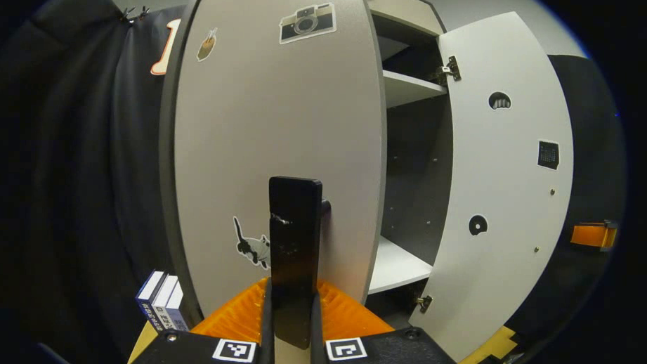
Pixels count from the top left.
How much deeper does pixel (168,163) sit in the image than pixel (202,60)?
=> 3.8 centimeters
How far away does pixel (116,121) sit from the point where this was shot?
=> 46.2 centimeters
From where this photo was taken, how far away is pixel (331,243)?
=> 13.1 centimeters
